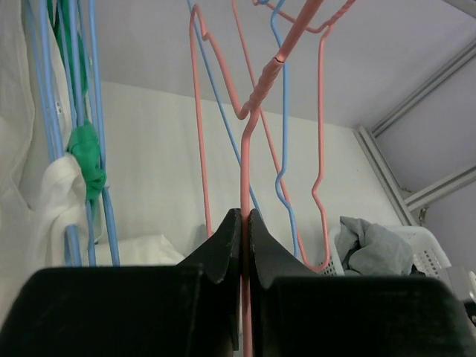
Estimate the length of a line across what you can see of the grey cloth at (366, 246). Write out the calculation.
Physical size ≈ 14.1 cm
Edge pixels: (336, 246), (410, 246)
Apparent size = 410 − 336 = 74 px
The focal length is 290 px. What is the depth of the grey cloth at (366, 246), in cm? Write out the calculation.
Distance = focal length × physical size ÷ apparent size = 290 × 14.1 ÷ 74 = 55.3 cm
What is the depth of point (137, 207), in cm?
53.8
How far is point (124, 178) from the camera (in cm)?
55.9
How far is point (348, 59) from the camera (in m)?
0.749
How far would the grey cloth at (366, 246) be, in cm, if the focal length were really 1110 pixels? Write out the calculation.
Distance = focal length × physical size ÷ apparent size = 1110 × 14.1 ÷ 74 = 211.5 cm
